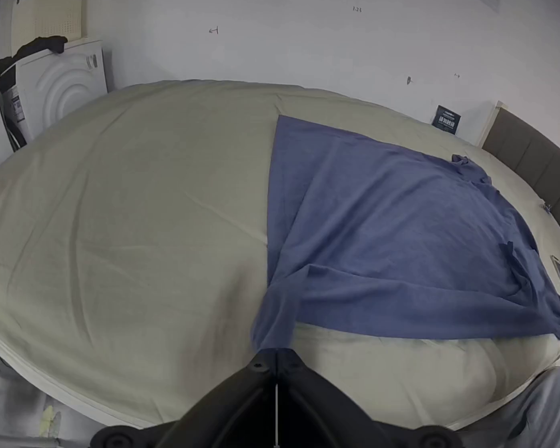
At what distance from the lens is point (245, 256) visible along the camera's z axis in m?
0.209

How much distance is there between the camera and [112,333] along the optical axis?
0.136m

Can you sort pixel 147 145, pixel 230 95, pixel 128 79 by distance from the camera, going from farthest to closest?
pixel 128 79 → pixel 230 95 → pixel 147 145

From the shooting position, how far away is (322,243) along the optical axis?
0.715 ft

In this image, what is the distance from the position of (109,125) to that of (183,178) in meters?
0.394

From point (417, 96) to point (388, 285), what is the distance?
49.49 inches

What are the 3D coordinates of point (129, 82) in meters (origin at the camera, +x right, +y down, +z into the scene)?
(-0.840, -0.845, 0.965)

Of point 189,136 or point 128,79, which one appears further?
point 128,79

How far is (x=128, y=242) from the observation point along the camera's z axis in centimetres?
20.2

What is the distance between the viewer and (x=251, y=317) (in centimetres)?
16.8

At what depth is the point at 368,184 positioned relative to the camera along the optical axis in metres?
0.302

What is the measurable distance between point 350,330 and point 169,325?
145 mm

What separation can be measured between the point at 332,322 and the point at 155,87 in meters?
1.076

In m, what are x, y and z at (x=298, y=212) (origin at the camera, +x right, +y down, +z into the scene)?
(0.021, -0.013, 0.252)

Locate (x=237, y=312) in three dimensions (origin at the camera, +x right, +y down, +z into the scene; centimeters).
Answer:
(-3.4, 7.0, 16.8)

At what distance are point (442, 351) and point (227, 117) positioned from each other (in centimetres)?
55.1

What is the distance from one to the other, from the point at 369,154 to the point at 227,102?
16.73 inches

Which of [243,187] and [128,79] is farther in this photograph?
[128,79]

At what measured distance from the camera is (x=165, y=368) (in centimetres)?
12.8

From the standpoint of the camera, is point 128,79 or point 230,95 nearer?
point 230,95

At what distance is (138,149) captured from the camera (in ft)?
1.136

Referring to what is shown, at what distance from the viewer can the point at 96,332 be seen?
0.133 metres

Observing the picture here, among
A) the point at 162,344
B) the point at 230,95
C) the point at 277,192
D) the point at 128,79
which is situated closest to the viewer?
the point at 162,344
